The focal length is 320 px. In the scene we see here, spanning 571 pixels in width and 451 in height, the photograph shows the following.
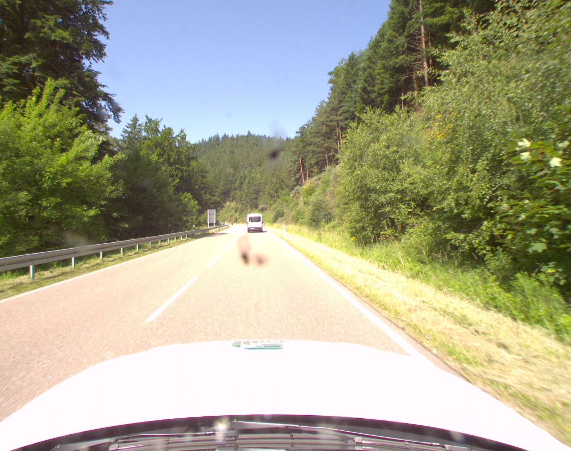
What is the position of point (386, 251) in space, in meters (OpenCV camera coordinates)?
(3.76, 0.99, 12.82)

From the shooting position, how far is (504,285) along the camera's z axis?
6529 millimetres

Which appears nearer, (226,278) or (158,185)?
(226,278)

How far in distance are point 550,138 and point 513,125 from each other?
64.0 inches

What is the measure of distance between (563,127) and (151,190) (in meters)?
26.2

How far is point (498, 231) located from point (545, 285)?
110 centimetres

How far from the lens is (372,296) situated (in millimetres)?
6561

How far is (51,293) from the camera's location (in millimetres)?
6809

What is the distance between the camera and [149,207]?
26.6m

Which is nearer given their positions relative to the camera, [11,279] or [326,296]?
[326,296]

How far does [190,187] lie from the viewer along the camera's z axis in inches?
2875

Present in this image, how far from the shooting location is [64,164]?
44.3ft

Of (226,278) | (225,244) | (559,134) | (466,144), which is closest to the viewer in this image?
(559,134)

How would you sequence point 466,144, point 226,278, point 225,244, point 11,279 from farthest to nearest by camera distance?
point 225,244 > point 11,279 > point 226,278 > point 466,144

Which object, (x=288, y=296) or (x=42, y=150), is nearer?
(x=288, y=296)

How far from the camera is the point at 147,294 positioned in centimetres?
656

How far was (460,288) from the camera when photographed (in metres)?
7.22

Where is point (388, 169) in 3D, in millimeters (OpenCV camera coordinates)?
(4102, -2229, 13512)

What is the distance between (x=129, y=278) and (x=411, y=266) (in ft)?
25.6

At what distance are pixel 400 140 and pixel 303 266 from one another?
7500mm

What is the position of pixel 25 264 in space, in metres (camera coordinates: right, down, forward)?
(-6.82, 1.03, 7.85)

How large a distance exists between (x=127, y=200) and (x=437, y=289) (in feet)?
86.8

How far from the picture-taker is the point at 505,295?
5.94m
